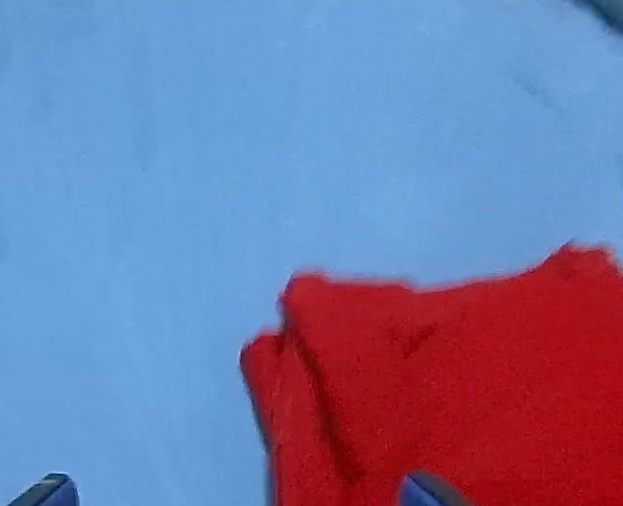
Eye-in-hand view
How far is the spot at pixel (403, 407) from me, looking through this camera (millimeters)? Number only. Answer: 274
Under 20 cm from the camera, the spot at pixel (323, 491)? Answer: no
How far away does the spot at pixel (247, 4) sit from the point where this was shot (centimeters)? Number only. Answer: 73.8
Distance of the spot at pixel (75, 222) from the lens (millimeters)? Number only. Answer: 392
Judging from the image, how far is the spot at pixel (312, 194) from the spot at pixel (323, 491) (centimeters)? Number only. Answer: 23.9
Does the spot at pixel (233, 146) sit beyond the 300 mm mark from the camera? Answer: yes
